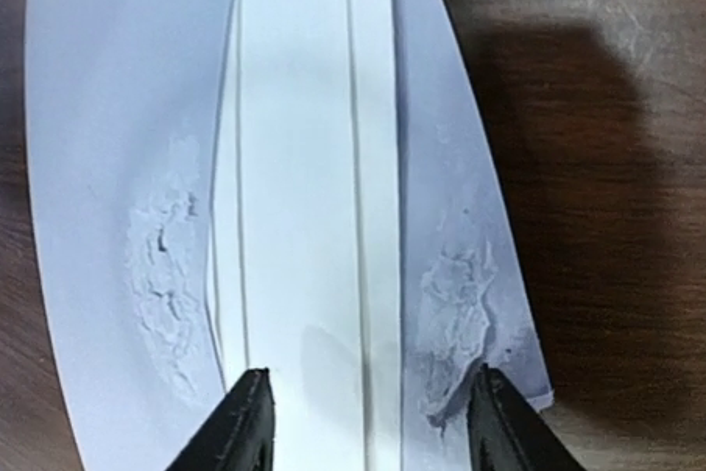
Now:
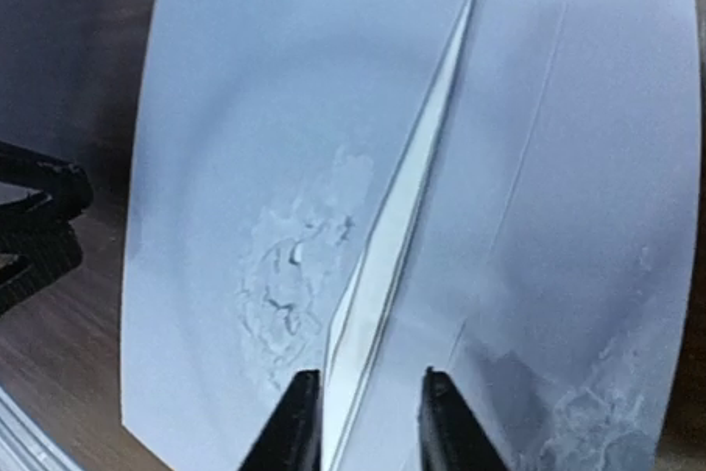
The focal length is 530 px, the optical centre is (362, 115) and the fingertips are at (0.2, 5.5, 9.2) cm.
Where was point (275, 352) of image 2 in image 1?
[171, 342]
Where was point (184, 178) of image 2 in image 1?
[69, 207]
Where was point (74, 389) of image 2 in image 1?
[24, 429]
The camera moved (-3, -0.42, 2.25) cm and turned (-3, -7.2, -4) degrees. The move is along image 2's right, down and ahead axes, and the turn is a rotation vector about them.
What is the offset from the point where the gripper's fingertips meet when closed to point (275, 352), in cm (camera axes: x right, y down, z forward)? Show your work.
In image 1: (171, 342)
Lens distortion: too large to triangulate
Depth by eye ~ 13.5 cm
Right of the camera ~ -2.4 cm
Down from the camera ~ 6.5 cm
From the fingertips = (right, down, depth) - fingertips = (-2.4, 6.5, 13.5) - (0.2, 5.5, 9.2) = (-2.6, 1.0, 4.3) cm
Between the fingers? no
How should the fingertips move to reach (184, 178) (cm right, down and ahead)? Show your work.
In image 1: (69, 207)
Lens distortion: too large to triangulate
Depth by eye ~ 14.7 cm
Right of the camera ~ -5.2 cm
Down from the camera ~ 1.8 cm
From the fingertips = (right, down, depth) - fingertips = (-5.2, 1.8, 14.7) - (0.2, 5.5, 9.2) = (-5.4, -3.7, 5.5) cm
Between the fingers? no
